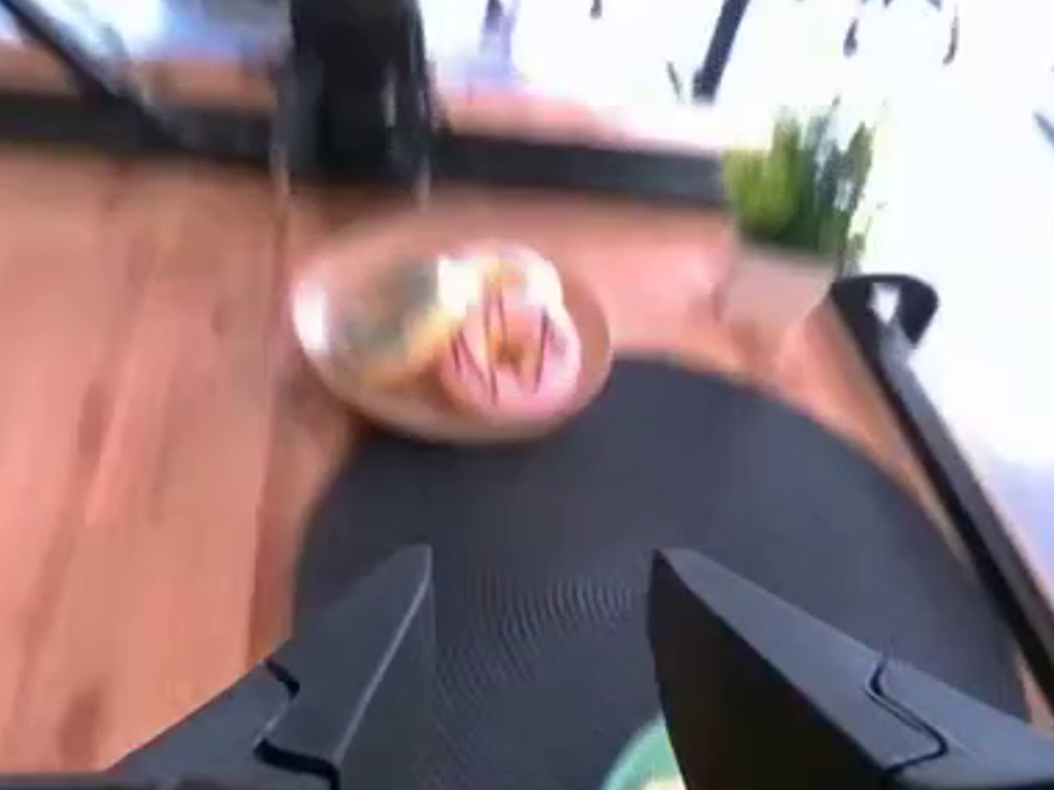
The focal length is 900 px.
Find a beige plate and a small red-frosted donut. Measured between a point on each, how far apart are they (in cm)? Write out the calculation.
Beige plate: at (348, 270), depth ≈ 57.6 cm
Small red-frosted donut: at (506, 370), depth ≈ 51.2 cm
Gap in the image plane ≈ 12.0 cm
Depth gap = 57.6 − 51.2 = 6.4 cm
Distance = √(gap in the image plane² + depth gap²) = √(12.0² + 6.4²) = 13.6 cm
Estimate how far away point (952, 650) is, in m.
0.462
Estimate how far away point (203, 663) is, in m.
0.407
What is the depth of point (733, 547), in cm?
49.2
